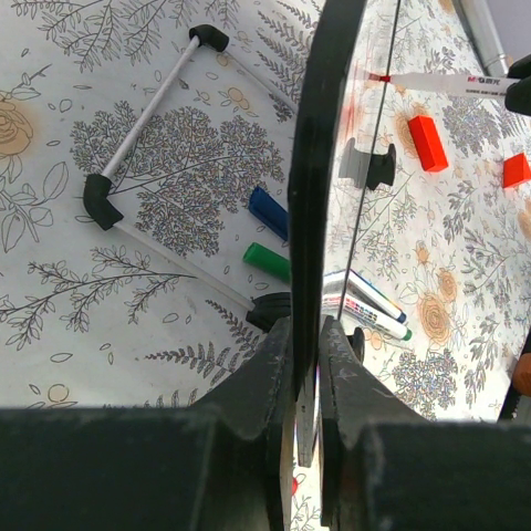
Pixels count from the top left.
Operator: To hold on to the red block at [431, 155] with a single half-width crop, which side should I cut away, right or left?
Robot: left
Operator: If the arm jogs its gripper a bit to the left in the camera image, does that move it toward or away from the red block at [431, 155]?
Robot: away from
